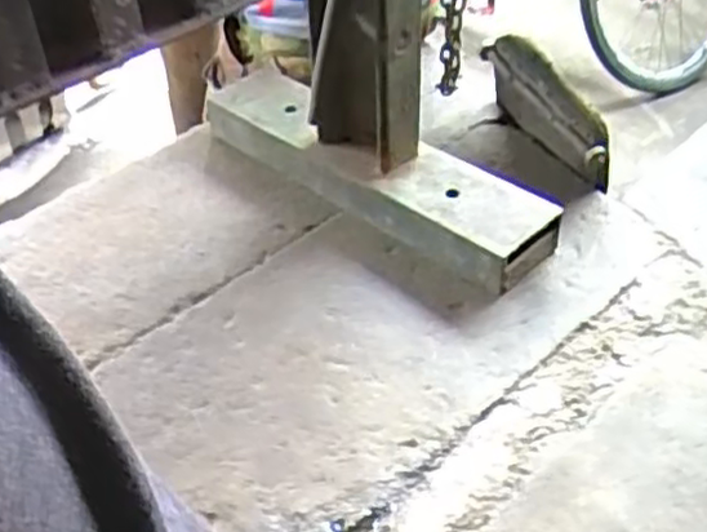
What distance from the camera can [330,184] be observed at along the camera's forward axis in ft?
4.019

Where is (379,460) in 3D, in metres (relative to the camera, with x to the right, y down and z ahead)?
(0.028, 0.205, 0.914)

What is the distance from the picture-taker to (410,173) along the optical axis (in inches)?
46.15

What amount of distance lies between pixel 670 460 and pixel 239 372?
0.483 meters

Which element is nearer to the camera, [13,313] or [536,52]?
[13,313]

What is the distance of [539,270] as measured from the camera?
1.092 m

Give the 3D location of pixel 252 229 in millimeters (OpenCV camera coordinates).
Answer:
(-141, -51, 1218)

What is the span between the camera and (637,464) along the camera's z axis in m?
0.875

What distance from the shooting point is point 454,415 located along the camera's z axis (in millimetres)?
947

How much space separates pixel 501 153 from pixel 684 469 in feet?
1.941

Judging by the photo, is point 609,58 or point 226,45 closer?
point 226,45

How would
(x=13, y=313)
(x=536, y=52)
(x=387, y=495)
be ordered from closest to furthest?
(x=13, y=313) → (x=387, y=495) → (x=536, y=52)

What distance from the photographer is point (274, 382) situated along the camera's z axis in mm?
1005

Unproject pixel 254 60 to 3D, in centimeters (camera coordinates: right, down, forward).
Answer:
(-17.3, -36.0, 154.5)

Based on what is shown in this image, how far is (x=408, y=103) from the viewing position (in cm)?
110.4

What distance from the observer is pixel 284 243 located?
3.902 ft

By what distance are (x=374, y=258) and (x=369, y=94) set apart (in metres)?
0.255

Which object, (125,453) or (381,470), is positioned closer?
(125,453)

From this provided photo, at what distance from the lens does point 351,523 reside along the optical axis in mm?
857

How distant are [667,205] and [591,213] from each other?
0.365ft

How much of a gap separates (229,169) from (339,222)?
0.226 meters

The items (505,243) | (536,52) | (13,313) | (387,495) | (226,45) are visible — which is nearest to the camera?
(13,313)

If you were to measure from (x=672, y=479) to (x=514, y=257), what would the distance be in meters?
0.319
